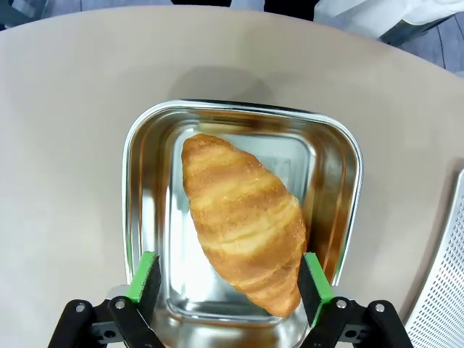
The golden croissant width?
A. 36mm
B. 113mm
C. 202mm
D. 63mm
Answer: D
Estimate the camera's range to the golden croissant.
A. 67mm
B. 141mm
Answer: B
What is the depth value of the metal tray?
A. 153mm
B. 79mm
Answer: A
